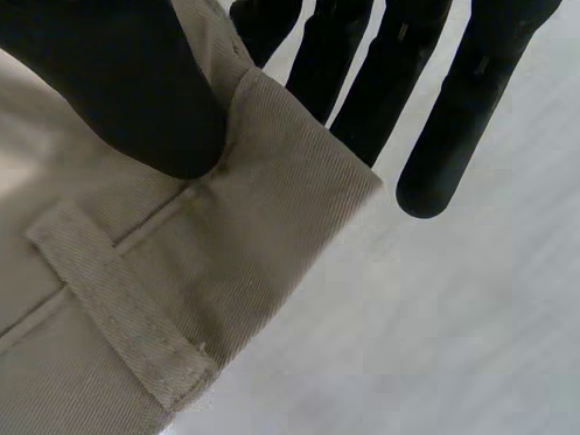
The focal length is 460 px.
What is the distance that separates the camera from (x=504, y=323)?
528 mm

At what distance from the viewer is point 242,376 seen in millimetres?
567

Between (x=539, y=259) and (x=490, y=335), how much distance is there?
103mm

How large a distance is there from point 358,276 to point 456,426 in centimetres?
20.1

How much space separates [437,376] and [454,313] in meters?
0.075

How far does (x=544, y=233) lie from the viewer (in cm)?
52.6

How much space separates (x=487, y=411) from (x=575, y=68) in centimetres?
40.8

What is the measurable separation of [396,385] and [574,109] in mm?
381

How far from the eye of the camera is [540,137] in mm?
530

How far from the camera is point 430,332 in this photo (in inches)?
21.22

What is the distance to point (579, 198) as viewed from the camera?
52.2 cm

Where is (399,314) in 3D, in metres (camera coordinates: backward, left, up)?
(-0.544, -0.128, -0.113)

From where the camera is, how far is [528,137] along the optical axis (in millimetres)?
532

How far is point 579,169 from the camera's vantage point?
1.717ft

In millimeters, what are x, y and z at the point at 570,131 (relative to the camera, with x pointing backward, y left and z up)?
(-526, -322, 99)

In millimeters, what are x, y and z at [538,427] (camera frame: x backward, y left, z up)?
(-519, -277, -234)

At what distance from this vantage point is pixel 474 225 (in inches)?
21.12

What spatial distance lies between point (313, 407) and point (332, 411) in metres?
0.022
